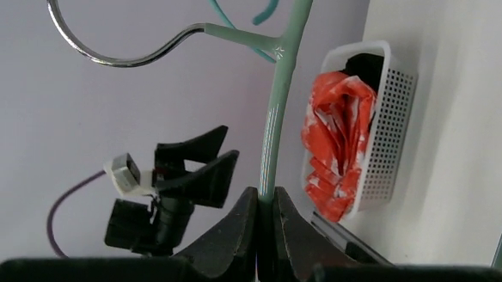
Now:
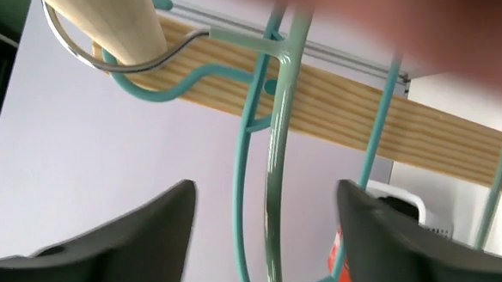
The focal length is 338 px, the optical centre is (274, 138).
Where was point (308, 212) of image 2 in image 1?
hidden
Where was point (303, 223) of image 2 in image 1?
hidden
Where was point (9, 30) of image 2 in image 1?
out of view
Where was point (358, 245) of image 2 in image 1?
on the gripper
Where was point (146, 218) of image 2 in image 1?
on the gripper
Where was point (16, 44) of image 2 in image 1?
out of view
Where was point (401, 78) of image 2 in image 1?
out of view
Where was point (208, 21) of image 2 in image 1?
out of view
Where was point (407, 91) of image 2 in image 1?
out of view
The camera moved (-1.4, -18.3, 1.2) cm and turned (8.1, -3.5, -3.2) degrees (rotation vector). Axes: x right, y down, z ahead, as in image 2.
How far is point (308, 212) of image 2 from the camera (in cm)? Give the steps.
Same point in image 1: hidden, so can't triangulate
Depth by eye ≈ 90.4 cm
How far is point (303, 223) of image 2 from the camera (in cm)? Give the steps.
Same point in image 1: hidden, so can't triangulate
Depth by eye ≈ 90.1 cm
